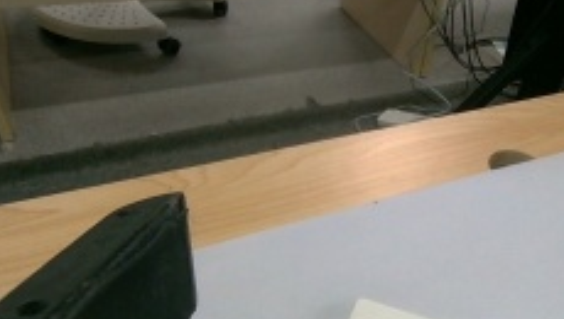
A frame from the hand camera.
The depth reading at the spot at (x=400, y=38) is 5.7 feet.
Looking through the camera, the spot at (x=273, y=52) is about 6.0 feet away.
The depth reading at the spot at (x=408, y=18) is 5.5 feet.
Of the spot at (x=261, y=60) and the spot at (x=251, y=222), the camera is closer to the spot at (x=251, y=222).
